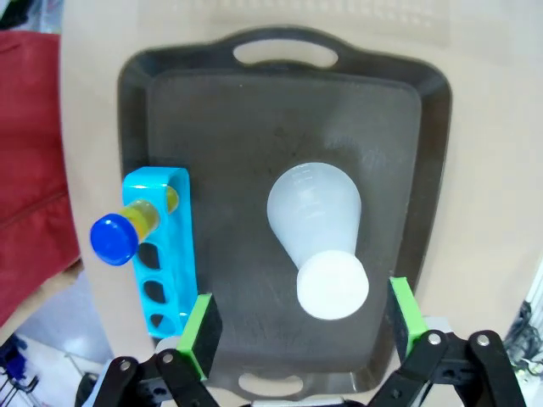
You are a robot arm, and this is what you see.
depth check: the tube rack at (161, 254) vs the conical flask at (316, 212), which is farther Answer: It's the tube rack.
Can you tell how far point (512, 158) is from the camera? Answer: Point (512, 158) sits about 26.0 cm away.
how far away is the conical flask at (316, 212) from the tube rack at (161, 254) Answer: 13.4 cm or so.
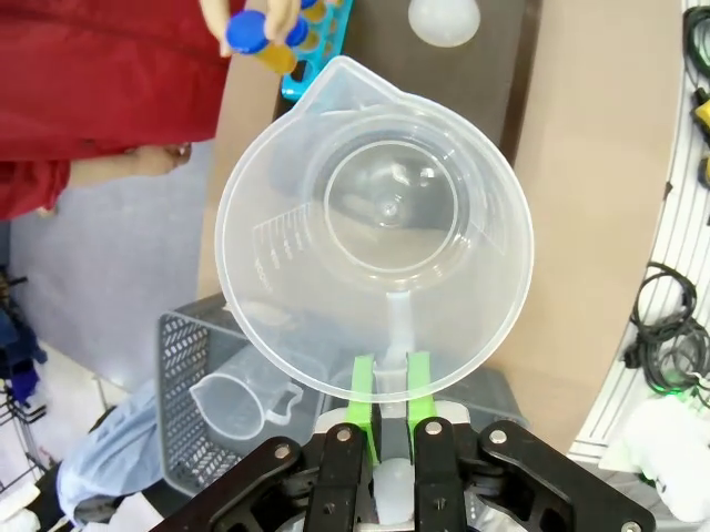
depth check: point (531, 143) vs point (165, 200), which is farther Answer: It's point (165, 200).
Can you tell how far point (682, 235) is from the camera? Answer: Point (682, 235) sits about 52.4 cm away.
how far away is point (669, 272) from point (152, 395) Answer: 169.8 cm or so.
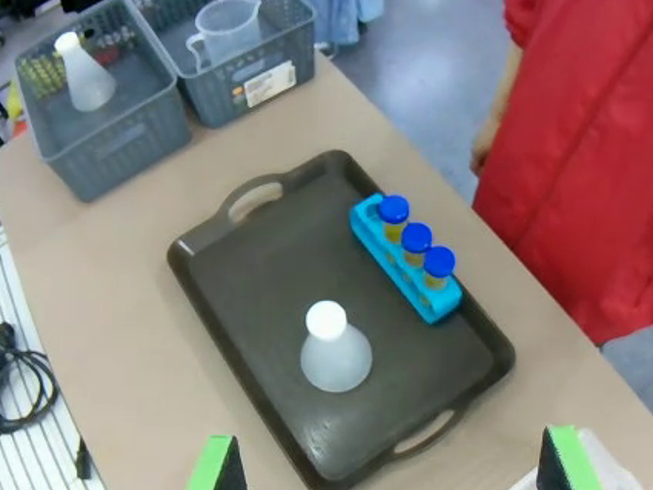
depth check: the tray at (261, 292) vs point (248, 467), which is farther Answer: It's the tray at (261, 292).
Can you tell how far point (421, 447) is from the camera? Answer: Point (421, 447) sits about 56.2 cm away.
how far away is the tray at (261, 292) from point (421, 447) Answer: 28.0 cm or so.
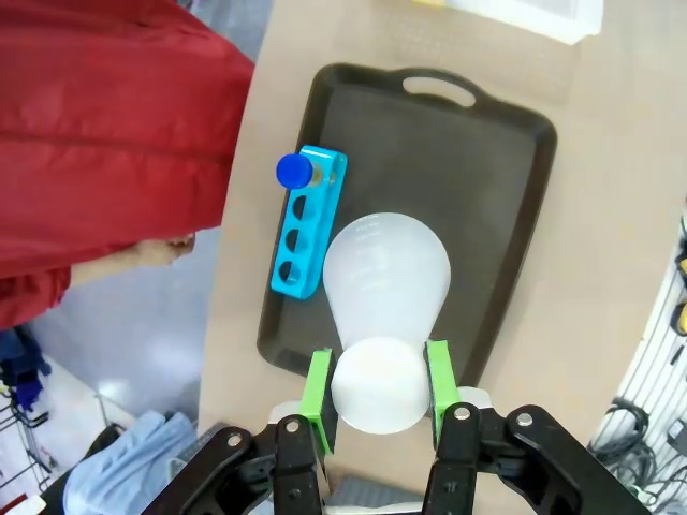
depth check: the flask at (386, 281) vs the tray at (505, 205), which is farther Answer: It's the tray.
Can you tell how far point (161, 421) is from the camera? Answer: Point (161, 421) sits about 150.9 cm away.
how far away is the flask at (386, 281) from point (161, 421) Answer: 171.4 cm or so.
